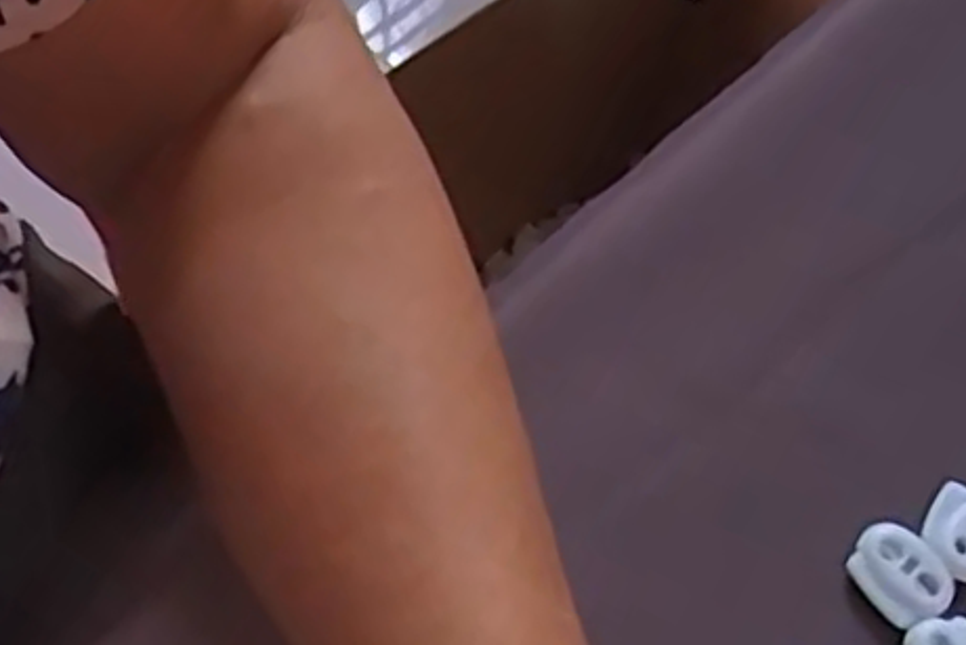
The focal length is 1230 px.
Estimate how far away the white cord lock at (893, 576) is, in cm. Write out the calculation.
Endpoints: (863, 530), (943, 614)
Real size ≈ 2.6 cm
Size in the image = √((943 - 863)² + (614 - 530)²) = 116 px
Depth = focal length · real size / size in the image = 1230 · 2.6 / 116 = 27.6 cm
